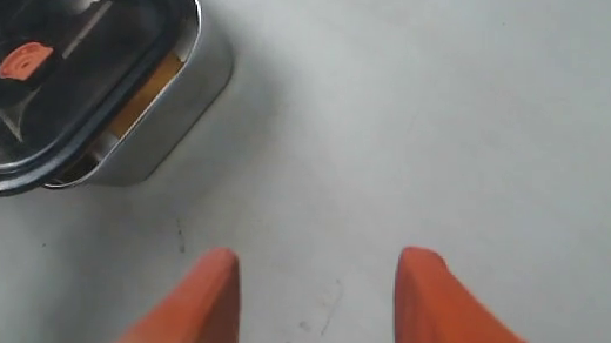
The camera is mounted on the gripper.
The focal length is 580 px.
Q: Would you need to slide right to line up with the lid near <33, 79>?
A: No.
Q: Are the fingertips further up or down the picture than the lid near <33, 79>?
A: Down.
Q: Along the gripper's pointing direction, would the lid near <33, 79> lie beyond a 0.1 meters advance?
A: Yes.
